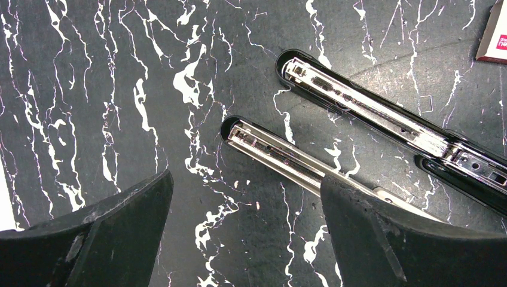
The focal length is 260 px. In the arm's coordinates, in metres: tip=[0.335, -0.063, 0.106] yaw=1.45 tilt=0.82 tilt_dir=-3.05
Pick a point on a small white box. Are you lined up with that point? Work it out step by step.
Small white box: at (491, 52)
Spot straight below the gripper: (264, 160)
Gap right in the picture ~ 0.161 m
Gap up in the picture ~ 0.081 m
Picture right, in the arm's axes = (cos(yaw), sin(yaw)) = (cos(1.45), sin(1.45)) = (0.121, 0.993)
Picture up, in the arm's axes = (-sin(yaw), cos(yaw)) = (-0.993, 0.121)
Move = gap right * picture right + gap up * picture up = 0.161 * (0.121, 0.993) + 0.081 * (-0.993, 0.121) = (-0.061, 0.170) m
New position = tip + move = (0.335, -0.063) + (-0.061, 0.170) = (0.274, 0.107) m
Distance to move = sqrt((-0.061)**2 + 0.170**2) = 0.181 m
Lined up (within 0.02 m)? 0.181 >= 0.02, so no
